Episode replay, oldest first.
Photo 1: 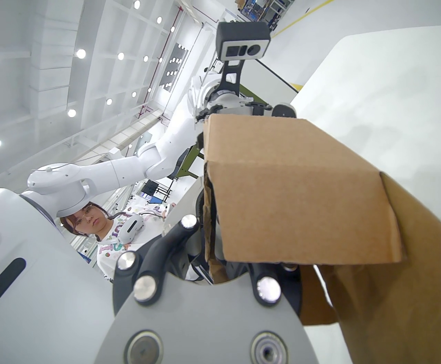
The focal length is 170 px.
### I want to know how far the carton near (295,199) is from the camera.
7.0 cm

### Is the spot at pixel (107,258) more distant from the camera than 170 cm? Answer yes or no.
No

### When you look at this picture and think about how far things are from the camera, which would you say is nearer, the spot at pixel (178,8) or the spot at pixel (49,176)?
The spot at pixel (49,176)

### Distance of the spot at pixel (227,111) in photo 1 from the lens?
24.8 cm

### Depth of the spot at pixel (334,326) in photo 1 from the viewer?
17.1 cm

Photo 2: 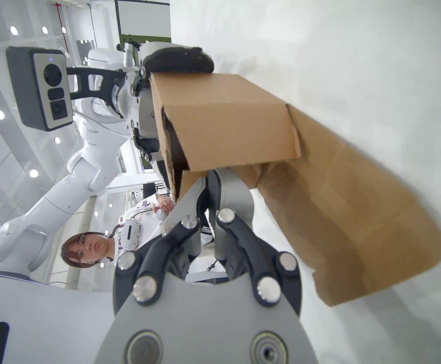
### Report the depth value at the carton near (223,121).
9.2 cm

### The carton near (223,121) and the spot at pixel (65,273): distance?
544.6 cm

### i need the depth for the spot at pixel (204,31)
21.7 cm

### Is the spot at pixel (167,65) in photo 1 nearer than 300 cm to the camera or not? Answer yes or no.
No

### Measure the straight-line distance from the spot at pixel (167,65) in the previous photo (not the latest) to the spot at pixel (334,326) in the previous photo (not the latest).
716.8 cm

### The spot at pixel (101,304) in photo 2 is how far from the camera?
33.9 cm

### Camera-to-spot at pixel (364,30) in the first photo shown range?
98.0 cm

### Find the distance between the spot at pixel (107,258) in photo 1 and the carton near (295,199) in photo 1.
97.0 cm

